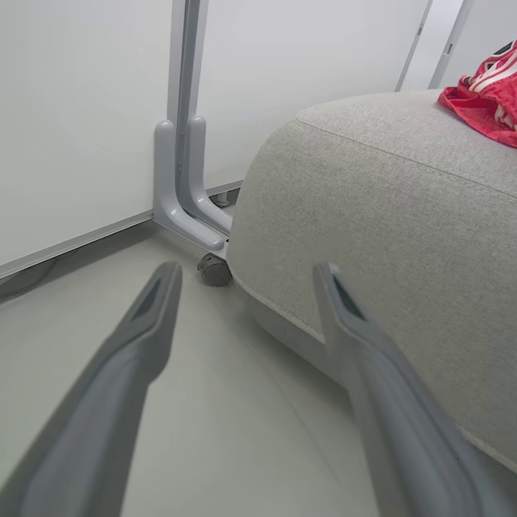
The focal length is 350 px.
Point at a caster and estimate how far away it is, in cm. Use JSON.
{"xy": [212, 266], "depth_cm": 61.3}
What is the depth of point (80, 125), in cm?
46.8
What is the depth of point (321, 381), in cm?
50.7
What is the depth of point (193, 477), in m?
0.377
